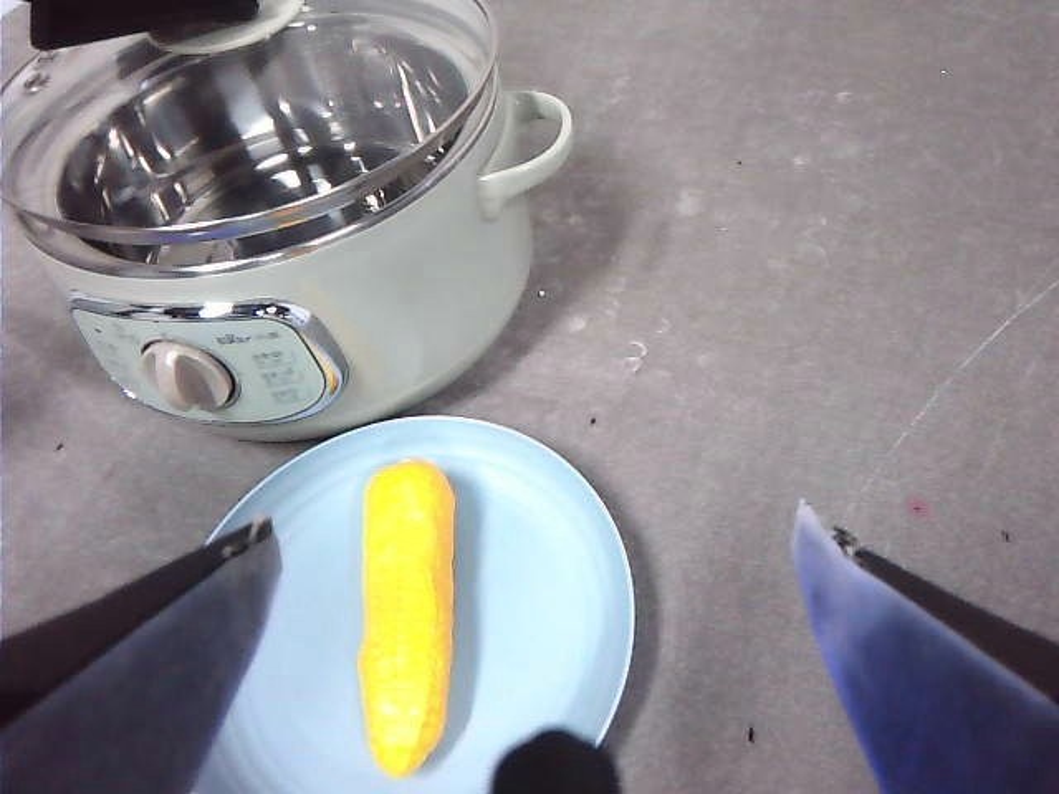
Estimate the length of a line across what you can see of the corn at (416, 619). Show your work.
Real size ≈ 3.7 cm
Endpoints: (362, 618), (453, 620)
Apparent size = √((453 − 362)² + (620 − 618)²) = 91 px
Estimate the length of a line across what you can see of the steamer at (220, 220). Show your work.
Real size ≈ 23.7 cm
Endpoints: (14, 220), (528, 220)
Apparent size = 528 − 14 = 514 px
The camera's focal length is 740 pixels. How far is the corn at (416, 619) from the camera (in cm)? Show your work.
Depth = focal length × real size / apparent size = 740 × 3.7 / 91 = 30.1 cm
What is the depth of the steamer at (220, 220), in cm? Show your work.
Depth = focal length × real size / apparent size = 740 × 23.7 / 514 = 34.1 cm
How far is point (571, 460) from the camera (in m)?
0.382
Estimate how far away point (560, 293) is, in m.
0.456
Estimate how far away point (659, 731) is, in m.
0.299
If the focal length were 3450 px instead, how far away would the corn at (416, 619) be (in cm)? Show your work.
Depth = focal length × real size / apparent size = 3450 × 3.7 / 91 = 140.3 cm
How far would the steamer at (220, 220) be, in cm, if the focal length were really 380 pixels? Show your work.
Depth = focal length × real size / apparent size = 380 × 23.7 / 514 = 17.5 cm
